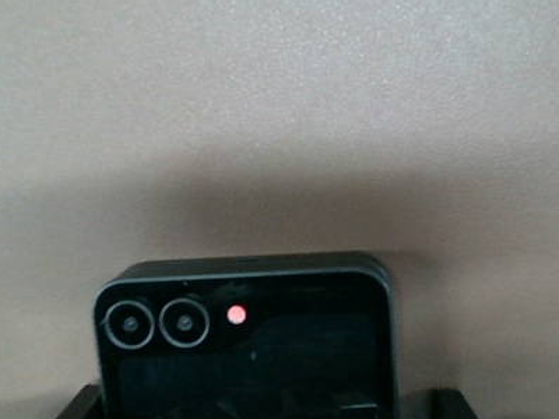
(1) Compute the depth of the small squarish black phone at (x=248, y=391) in camera coordinates. Answer in m. Not visible? Then just say none.
Solution: approx. 0.128 meters
